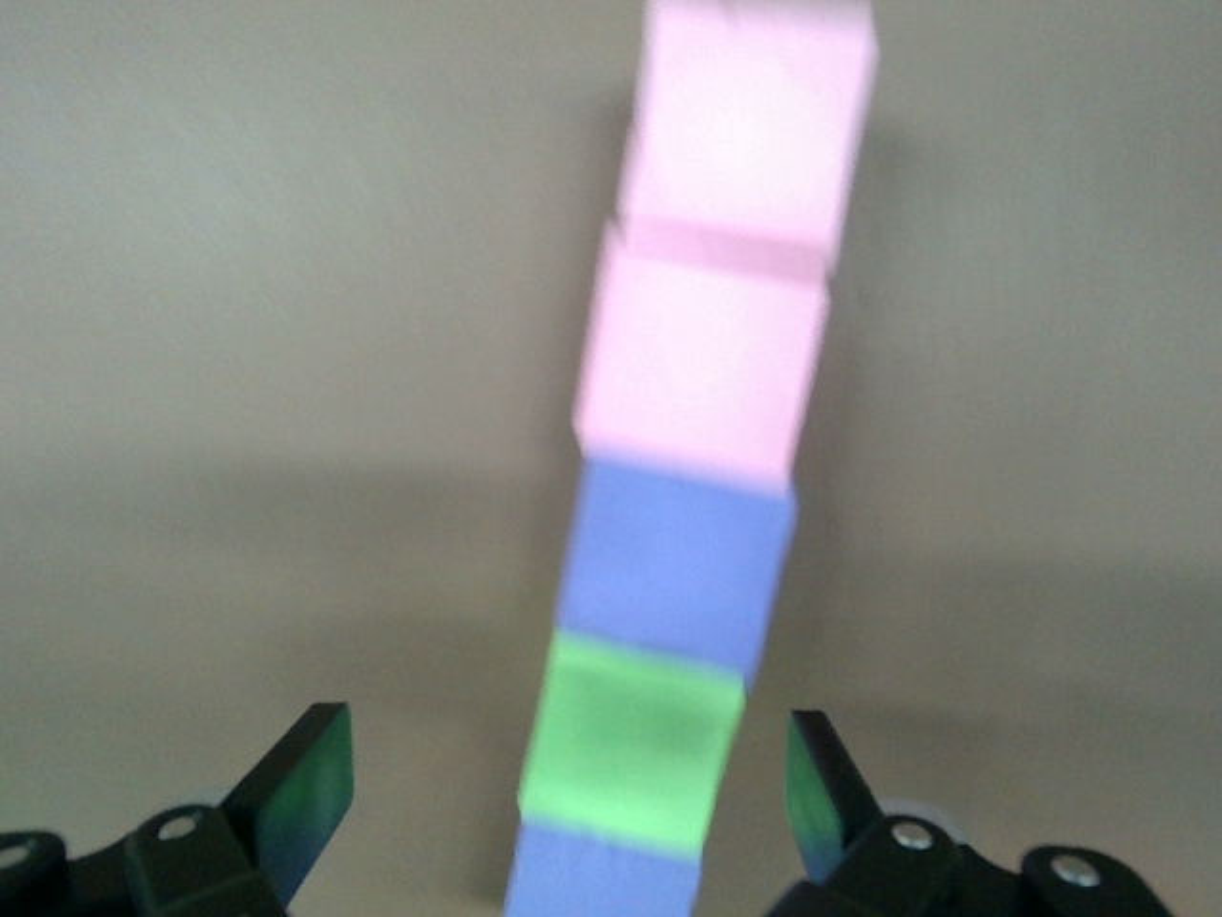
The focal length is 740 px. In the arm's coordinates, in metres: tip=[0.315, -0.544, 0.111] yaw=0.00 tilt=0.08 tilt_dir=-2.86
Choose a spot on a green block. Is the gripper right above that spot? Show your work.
Green block: pixel (634, 726)
Where the gripper would land: (597, 655)
Error right in the picture ≈ 0.010 m
Error up in the picture ≈ -0.023 m
Picture right, in the arm's axes = (cos(yaw), sin(yaw)) = (cos(0.00), sin(0.00)) = (1.000, 0.000)
Picture up, in the arm's axes = (-sin(yaw), cos(yaw)) = (0.000, 1.000)
Move = error right × picture right + error up × picture up = 0.010 × (1.000, 0.000) + (-0.023) × (0.000, 1.000) = (0.010, -0.023) m
Goal = tip + move = (0.315, -0.544) + (0.010, -0.023) = (0.325, -0.567) m
Distance to move = √(0.010² + (-0.023)²) = 0.025 m
Lined up (within 0.02 m)? 0.025 ≥ 0.02, so no
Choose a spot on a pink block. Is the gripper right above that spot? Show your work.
Pink block: pixel (701, 354)
Where the gripper would land: (597, 655)
Error right in the picture ≈ 0.031 m
Error up in the picture ≈ 0.087 m
Picture right, in the arm's axes = (cos(yaw), sin(yaw)) = (cos(0.00), sin(0.00)) = (1.000, 0.000)
Picture up, in the arm's axes = (-sin(yaw), cos(yaw)) = (0.000, 1.000)
Move = error right × picture right + error up × picture up = 0.031 × (1.000, 0.000) + 0.087 × (0.000, 1.000) = (0.031, 0.087) m
Goal = tip + move = (0.315, -0.544) + (0.031, 0.087) = (0.346, -0.457) m
Distance to move = √(0.031² + 0.087²) = 0.092 m
Lined up (within 0.02 m)? 0.092 ≥ 0.02, so no
